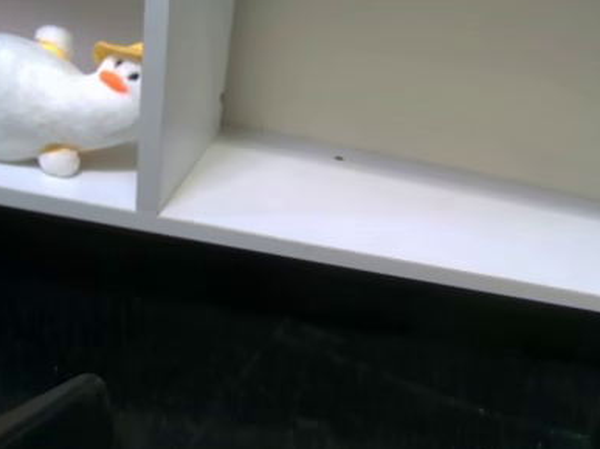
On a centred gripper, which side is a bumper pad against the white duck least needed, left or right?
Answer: right
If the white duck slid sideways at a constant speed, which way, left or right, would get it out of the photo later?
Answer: right
